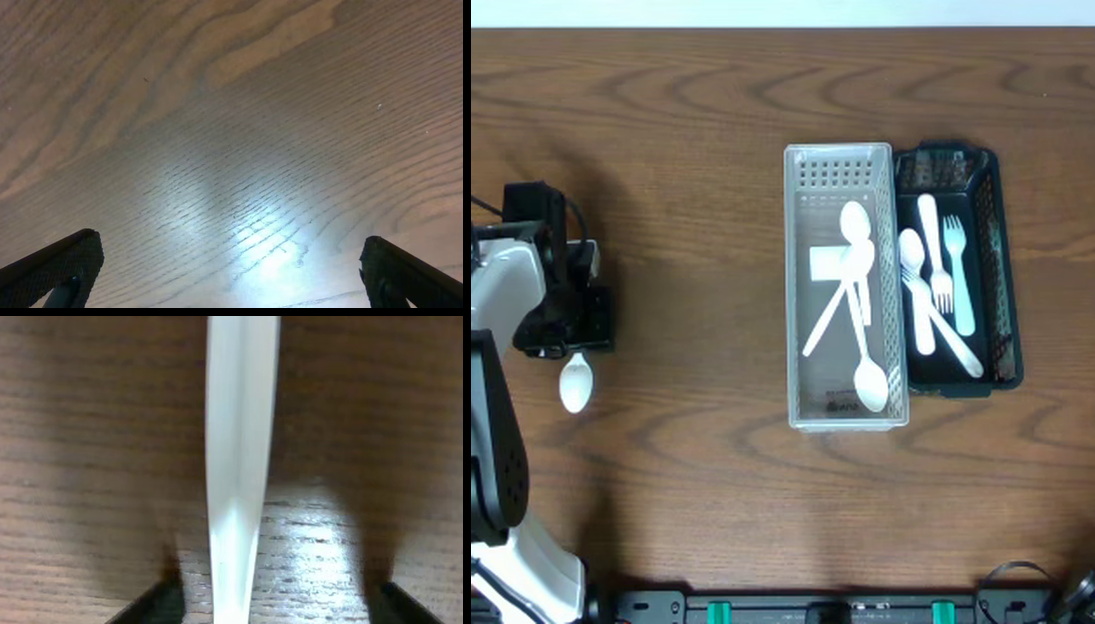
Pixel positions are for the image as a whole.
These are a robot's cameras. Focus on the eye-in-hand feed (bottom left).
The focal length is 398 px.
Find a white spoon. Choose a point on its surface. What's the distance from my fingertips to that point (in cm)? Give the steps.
Where the fingertips would meet: at (268, 602), depth ≈ 9.5 cm
White spoon: at (241, 425), depth ≈ 7.3 cm
Forward = object depth - fingertip depth = 7.3 - 9.5 = -2.2 cm
Right of the fingertips ≈ -0.5 cm
Down from the fingertips ≈ -4.0 cm
Total distance = sqrt(forward^2 + right^2 + down^2) = sqrt((-2.2)^2 + (-0.5)^2 + (-4.0)^2) = 4.6 cm
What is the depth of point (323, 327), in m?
0.070
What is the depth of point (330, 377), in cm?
7.4
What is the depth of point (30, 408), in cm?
7.5
